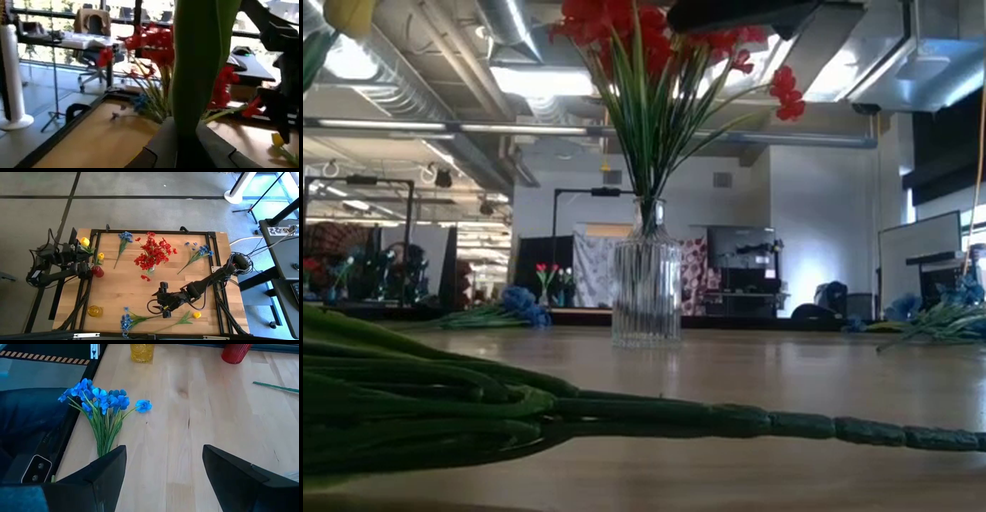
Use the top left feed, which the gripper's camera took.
Check the photo: how much farther is the point at (81, 47) than the yellow flower located at (197, 60)? Answer in m. 2.02 meters
Where along the depth axis is the point at (25, 95), counting from the camera? Answer in m. 2.88 meters
the depth at the point at (293, 165)? Answer in m. 0.63 meters
What's the z-distance of the point at (196, 57) from the camera? Answer in m. 0.08 meters
What's the depth to the point at (210, 72)? Answer in m. 0.09 meters
Please tell me the depth of the point at (33, 59) as seen from the camera. Answer in m. 3.49 meters
Would you say the point at (46, 134) sits under 1 meter away from the camera? (Y/N) N
